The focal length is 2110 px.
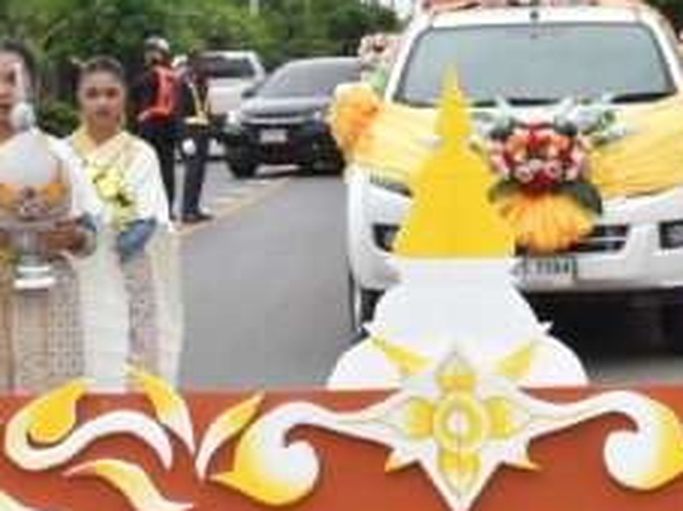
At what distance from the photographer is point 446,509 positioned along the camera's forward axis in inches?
144

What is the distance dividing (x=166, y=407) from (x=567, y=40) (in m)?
7.71

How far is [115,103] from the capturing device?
21.8ft

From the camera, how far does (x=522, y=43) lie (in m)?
11.1

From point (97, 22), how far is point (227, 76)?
252 centimetres

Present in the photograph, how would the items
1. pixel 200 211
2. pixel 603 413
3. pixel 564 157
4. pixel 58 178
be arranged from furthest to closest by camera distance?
pixel 200 211 > pixel 564 157 > pixel 58 178 > pixel 603 413

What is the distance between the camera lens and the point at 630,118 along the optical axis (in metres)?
10.1

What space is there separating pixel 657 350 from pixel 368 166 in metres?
1.79

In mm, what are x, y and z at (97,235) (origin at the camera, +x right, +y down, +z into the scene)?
(-705, -57, 6107)

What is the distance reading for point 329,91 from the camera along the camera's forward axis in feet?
92.0

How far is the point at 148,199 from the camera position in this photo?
21.5ft

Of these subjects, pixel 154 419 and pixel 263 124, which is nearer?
pixel 154 419

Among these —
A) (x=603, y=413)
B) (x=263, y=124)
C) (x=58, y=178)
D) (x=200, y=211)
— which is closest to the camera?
(x=603, y=413)

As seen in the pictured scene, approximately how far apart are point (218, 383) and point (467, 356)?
6.62 meters

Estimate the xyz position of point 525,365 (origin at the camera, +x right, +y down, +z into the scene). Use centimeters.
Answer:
(32, 19, 369)

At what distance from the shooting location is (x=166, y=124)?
18824mm

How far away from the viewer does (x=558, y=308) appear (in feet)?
36.0

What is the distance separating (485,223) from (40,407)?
0.85 m

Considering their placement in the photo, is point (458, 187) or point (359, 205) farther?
point (359, 205)

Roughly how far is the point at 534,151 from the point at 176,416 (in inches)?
220

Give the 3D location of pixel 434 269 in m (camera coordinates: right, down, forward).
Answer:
(0.17, 0.02, 3.75)

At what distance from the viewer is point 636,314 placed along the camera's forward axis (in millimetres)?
12049
